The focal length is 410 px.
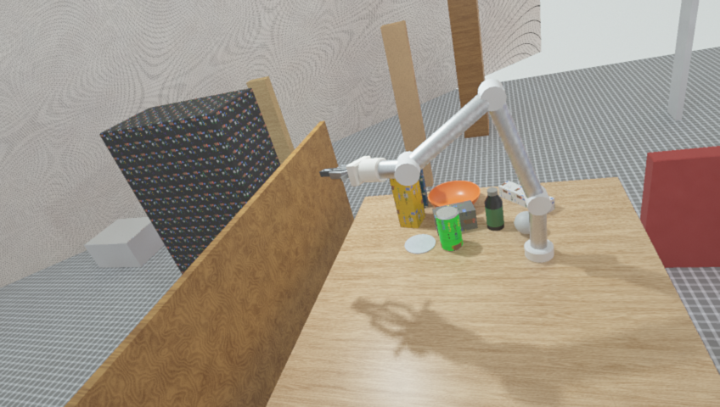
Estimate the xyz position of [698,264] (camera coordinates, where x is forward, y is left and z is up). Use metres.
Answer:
(2.070, -1.704, -0.306)

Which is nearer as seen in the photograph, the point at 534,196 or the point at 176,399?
the point at 176,399

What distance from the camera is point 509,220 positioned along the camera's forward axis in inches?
50.57

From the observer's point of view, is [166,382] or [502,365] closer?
[166,382]

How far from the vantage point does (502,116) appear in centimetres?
91.9

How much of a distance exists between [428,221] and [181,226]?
1690mm

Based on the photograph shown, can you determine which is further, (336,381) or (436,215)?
(436,215)

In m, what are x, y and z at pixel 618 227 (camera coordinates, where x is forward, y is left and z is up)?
(1.136, -0.715, -0.067)

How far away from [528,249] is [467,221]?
8.79 inches

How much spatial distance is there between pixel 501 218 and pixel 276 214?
665mm

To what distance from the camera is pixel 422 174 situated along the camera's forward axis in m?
1.410

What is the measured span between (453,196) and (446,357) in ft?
2.238

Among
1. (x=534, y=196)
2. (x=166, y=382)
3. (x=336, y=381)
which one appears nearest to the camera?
(x=166, y=382)

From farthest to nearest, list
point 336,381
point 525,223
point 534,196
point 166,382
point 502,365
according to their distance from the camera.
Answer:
point 525,223 > point 534,196 > point 336,381 > point 502,365 > point 166,382

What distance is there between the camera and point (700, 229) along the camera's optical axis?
77.64 inches

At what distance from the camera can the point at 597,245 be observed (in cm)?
109.7

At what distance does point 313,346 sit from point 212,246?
1.179 feet

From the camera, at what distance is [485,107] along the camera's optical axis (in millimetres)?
899

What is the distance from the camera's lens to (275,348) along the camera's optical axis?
1.113 m

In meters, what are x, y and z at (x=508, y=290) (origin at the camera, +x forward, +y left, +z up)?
(1.038, -0.374, -0.220)

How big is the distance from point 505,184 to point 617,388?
746mm

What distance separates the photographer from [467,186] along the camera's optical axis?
145.4 cm

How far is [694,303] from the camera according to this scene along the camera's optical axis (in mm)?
1915
